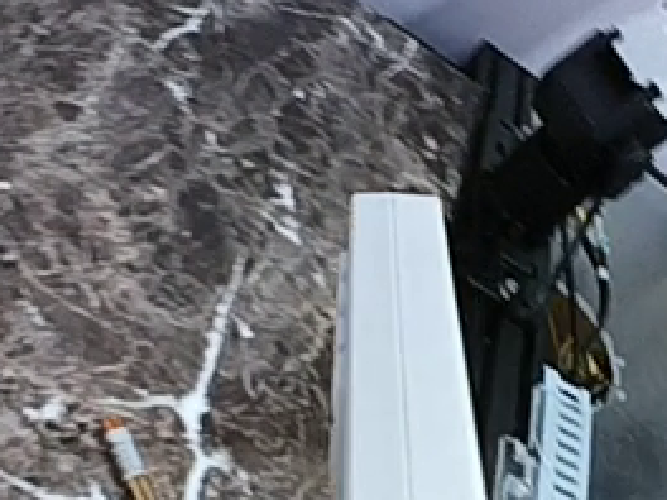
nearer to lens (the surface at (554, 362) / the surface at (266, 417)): The surface at (266, 417).
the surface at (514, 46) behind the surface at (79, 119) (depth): 31 centimetres.
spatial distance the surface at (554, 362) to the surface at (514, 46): 34 centimetres.
